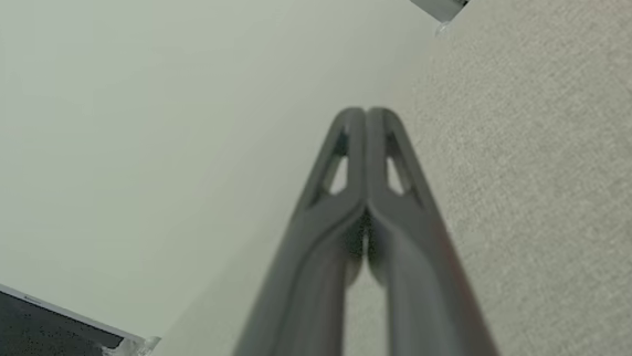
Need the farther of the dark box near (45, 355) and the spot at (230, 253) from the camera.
The dark box near (45, 355)
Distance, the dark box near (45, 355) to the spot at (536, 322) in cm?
Approx. 226.1 centimetres
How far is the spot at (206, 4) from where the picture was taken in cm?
Approx. 70.4 centimetres
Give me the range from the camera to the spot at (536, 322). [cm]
Approx. 20.7 centimetres
